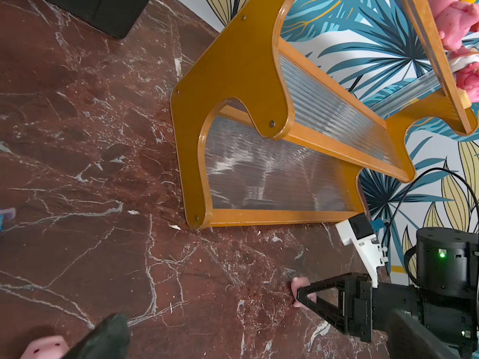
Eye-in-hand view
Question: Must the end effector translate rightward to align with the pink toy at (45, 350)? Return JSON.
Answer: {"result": false}

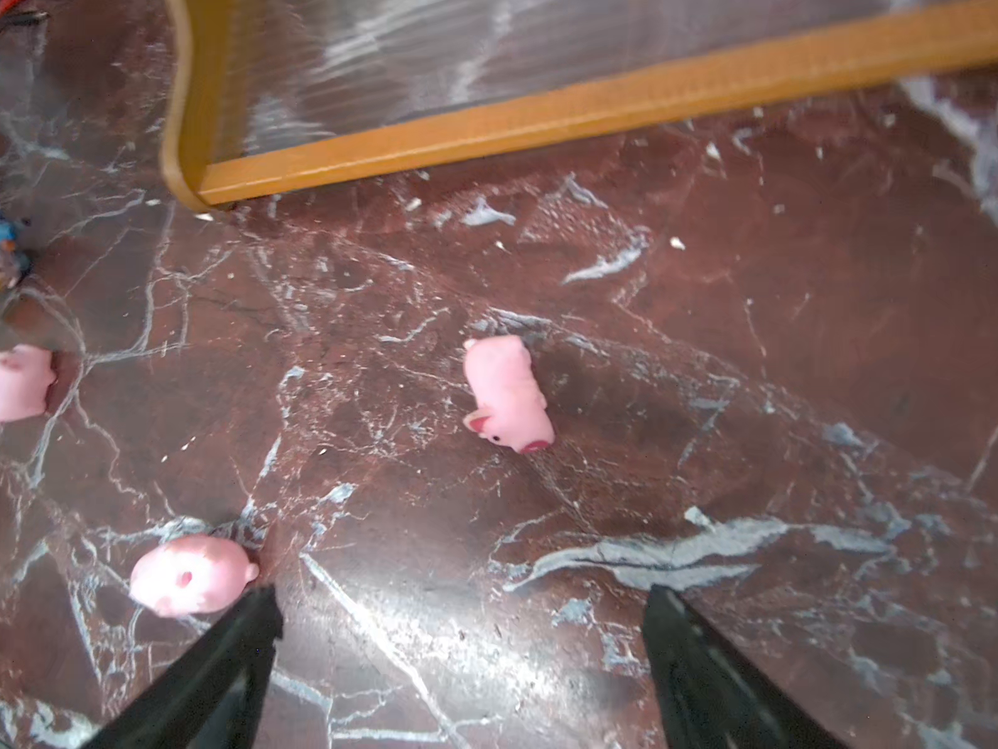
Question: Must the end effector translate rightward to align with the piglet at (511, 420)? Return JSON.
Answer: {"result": true}

